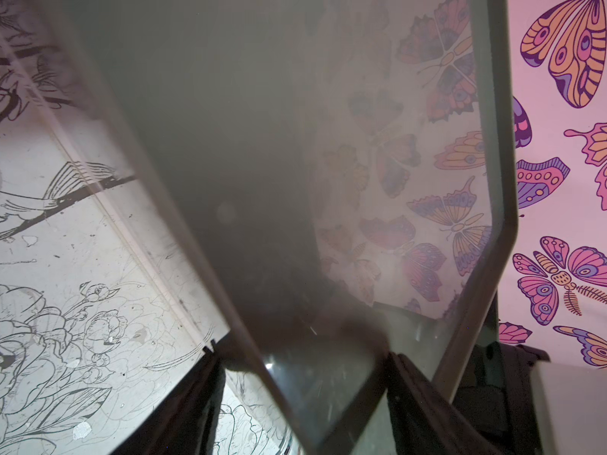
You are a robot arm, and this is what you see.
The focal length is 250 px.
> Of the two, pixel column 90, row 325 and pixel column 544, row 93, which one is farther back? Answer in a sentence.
Ranking pixel column 90, row 325 and pixel column 544, row 93 by depth, the farther comes out as pixel column 544, row 93.
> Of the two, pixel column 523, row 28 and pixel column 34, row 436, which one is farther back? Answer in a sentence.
Ranking pixel column 523, row 28 and pixel column 34, row 436 by depth, the farther comes out as pixel column 523, row 28.
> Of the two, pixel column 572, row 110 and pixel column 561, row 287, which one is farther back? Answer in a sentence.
Ranking pixel column 572, row 110 and pixel column 561, row 287 by depth, the farther comes out as pixel column 561, row 287.
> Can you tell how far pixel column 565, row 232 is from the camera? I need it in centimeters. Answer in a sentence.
The camera sees pixel column 565, row 232 at a depth of 51.3 cm.
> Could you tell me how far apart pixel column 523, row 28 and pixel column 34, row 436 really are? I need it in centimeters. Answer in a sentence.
Measured in 3D, the distance from pixel column 523, row 28 to pixel column 34, row 436 is 81.4 cm.
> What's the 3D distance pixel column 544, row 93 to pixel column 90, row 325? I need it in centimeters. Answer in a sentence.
distance from pixel column 544, row 93 to pixel column 90, row 325 is roughly 73.8 cm
